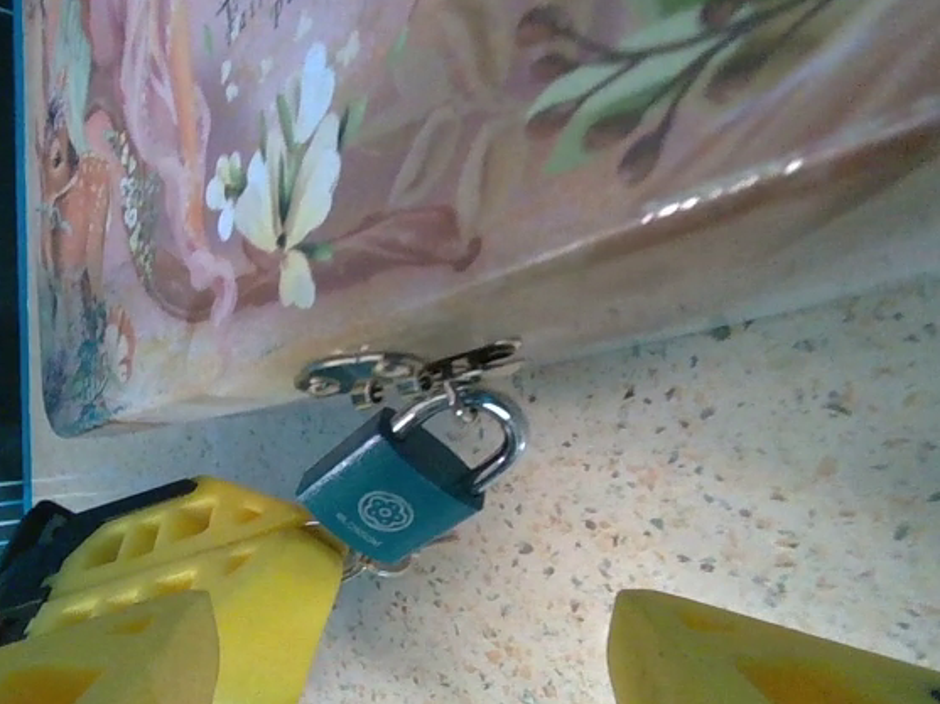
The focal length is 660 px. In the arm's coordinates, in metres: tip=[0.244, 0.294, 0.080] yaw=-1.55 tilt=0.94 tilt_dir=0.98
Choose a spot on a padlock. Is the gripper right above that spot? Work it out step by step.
Padlock: pixel (387, 500)
Where the gripper would land: (659, 546)
Gap right in the image ≈ -0.020 m
Gap up in the image ≈ 0.013 m
Image right, in the arm's axes = (cos(yaw), sin(yaw)) = (cos(-1.55), sin(-1.55)) = (0.021, -1.000)
Image up, in the arm's axes = (-sin(yaw), cos(yaw)) = (1.000, 0.021)
Move = gap right × image right + gap up × image up = -0.020 × (0.021, -1.000) + 0.013 × (1.000, 0.021) = (0.013, 0.020) m
Goal = tip + move = (0.244, 0.294) + (0.013, 0.020) = (0.257, 0.314) m
Length of the move = √(0.013² + 0.020²) = 0.024 m
Lined up (within 0.02 m)? 0.024 ≥ 0.02, so no
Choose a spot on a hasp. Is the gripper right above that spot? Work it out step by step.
Hasp: pixel (400, 372)
Where the gripper would land: (659, 546)
Gap right in the image ≈ -0.004 m
Gap up in the image ≈ 0.035 m
Image right, in the arm's axes = (cos(yaw), sin(yaw)) = (cos(-1.55), sin(-1.55)) = (0.021, -1.000)
Image up, in the arm's axes = (-sin(yaw), cos(yaw)) = (1.000, 0.021)
Move = gap right × image right + gap up × image up = -0.004 × (0.021, -1.000) + 0.035 × (1.000, 0.021) = (0.035, 0.005) m
Goal = tip + move = (0.244, 0.294) + (0.035, 0.005) = (0.279, 0.299) m
Length of the move = √(0.035² + 0.005²) = 0.035 m
Lined up (within 0.02 m)? 0.035 ≥ 0.02, so no
